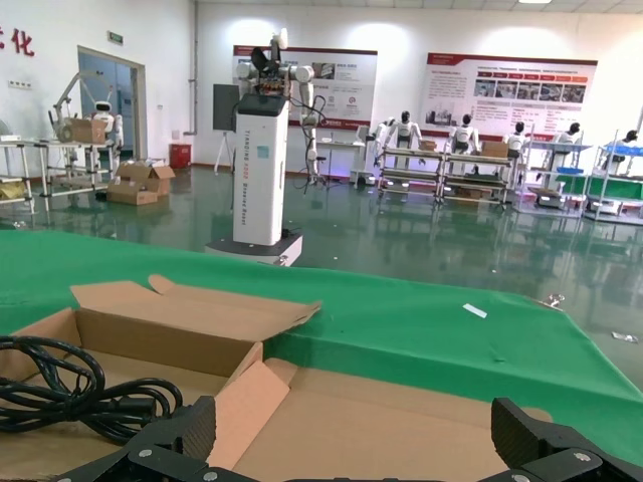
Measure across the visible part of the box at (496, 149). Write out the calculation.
True size ≈ 34.1 cm
Opposite edges: (483, 148), (508, 150)
Size in pixels = √((508 - 483)² + (150 - 148)²) = 25 px
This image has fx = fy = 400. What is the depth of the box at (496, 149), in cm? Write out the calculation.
Depth = focal length × true size / size in pixels = 400 × 34.1 / 25 = 545.6 cm
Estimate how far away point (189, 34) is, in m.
6.625
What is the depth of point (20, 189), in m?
4.017
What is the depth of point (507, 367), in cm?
50.3
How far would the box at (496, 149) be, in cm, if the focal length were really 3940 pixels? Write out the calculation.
Depth = focal length × true size / size in pixels = 3940 × 34.1 / 25 = 5374.2 cm
